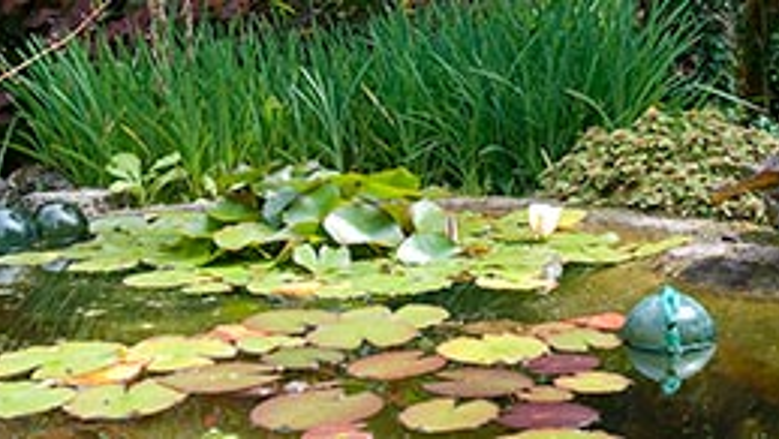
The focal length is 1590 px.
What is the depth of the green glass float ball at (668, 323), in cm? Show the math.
Opposite edges: (620, 330), (717, 330)
Physical size ≈ 16.4 cm
Size in the image = 717 - 620 = 97 px
Distance from the camera = focal length · physical size / size in the image = 1590 · 16.4 / 97 = 268.8 cm
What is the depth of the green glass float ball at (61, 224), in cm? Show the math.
Opposite edges: (33, 222), (89, 222)
Physical size ≈ 13.6 cm
Size in the image = 89 - 33 = 56 px
Distance from the camera = focal length · physical size / size in the image = 1590 · 13.6 / 56 = 386.1 cm
